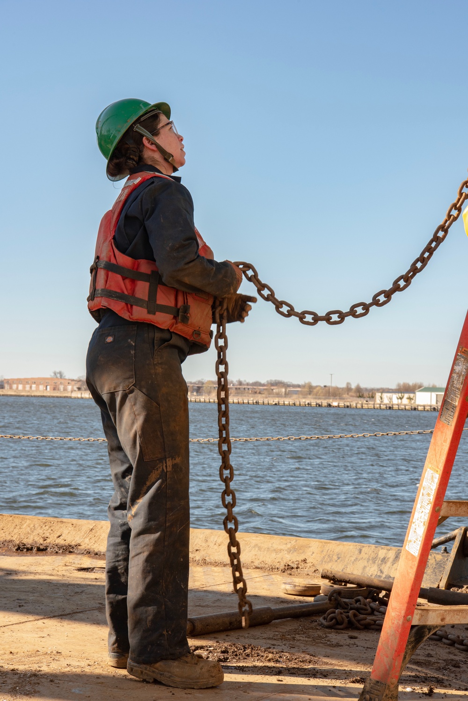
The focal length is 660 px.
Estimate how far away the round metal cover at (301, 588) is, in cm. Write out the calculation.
Opposite edges: (281, 587), (320, 590)
Actual size ≈ 27.8 cm
Size in the image = sqrt((320 - 281)^2 + (590 - 587)^2) = 39 px
Distance = focal length * actual size / size in the image = 660 * 27.8 / 39 = 470.5 cm
